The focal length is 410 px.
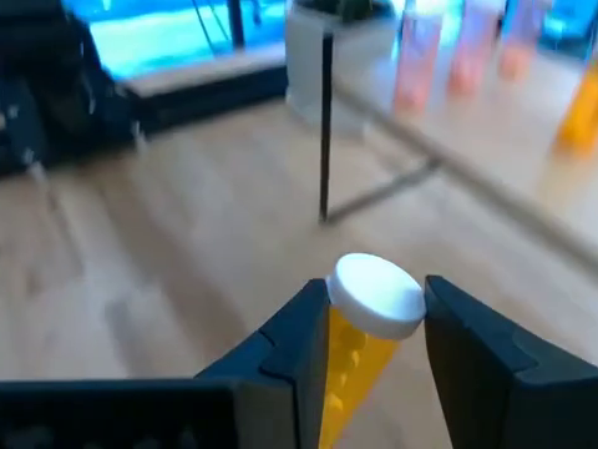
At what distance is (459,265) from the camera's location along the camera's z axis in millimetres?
356

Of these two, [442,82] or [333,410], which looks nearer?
[333,410]

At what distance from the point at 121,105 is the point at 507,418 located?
20.80 inches

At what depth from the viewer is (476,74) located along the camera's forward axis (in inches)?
11.07

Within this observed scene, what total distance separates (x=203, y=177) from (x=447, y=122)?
0.912ft

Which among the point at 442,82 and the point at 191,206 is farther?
the point at 191,206

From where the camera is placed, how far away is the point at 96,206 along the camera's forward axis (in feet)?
1.36

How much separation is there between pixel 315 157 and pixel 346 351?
0.39 metres

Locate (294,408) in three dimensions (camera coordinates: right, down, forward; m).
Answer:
(-0.001, 0.028, 0.061)

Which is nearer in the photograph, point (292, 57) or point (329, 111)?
point (329, 111)

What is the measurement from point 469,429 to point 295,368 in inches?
1.43

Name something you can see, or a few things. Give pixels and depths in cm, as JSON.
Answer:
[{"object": "yellow-orange bottle", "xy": [355, 352], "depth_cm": 10.0}]

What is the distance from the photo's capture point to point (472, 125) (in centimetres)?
25.3

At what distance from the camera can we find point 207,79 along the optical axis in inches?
23.04

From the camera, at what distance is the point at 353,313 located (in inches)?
3.75

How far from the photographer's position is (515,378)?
0.06m

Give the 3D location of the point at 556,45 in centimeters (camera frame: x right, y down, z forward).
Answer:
(191.5, -133.5, 280.4)

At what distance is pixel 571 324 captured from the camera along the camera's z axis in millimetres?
308
